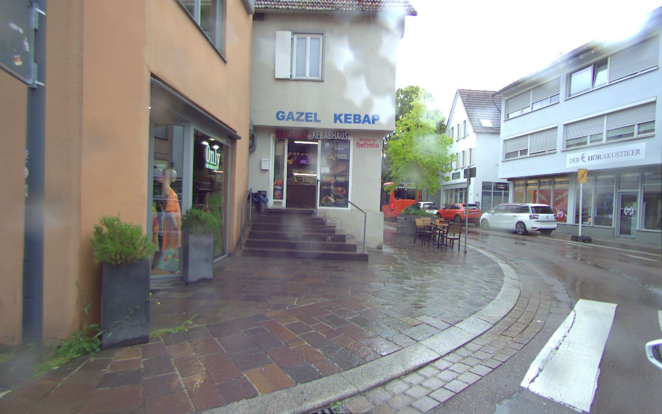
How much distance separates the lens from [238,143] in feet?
27.5

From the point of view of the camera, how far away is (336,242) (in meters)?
8.37

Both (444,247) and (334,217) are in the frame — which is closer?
(334,217)

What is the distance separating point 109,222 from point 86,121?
953 millimetres

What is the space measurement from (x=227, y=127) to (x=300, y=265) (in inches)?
138

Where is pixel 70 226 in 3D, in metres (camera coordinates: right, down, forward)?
(-2.47, 0.16, 3.19)

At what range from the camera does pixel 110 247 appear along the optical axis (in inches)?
128

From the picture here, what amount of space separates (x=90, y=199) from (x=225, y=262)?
4.81 meters

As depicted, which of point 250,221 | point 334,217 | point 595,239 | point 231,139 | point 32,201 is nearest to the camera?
point 32,201

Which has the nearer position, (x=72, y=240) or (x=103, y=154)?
(x=72, y=240)

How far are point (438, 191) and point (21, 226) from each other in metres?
39.7

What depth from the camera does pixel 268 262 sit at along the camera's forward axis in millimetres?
8128

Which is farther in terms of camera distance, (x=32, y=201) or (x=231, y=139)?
(x=231, y=139)

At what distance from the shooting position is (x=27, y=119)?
2.95m

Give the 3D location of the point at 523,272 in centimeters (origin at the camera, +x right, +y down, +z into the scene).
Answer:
(437, 140, 783)

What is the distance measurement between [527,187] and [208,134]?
23.4 meters

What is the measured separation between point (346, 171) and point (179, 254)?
5.82 metres

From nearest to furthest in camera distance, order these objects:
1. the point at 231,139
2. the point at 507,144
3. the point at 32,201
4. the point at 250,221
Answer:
the point at 32,201
the point at 231,139
the point at 250,221
the point at 507,144

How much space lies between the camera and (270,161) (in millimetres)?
10417

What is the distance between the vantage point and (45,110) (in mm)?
3154

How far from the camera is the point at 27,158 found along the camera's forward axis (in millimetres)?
2907

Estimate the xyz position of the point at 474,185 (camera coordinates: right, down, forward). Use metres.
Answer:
(11.79, -1.95, 28.34)

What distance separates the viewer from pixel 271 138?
1037 cm
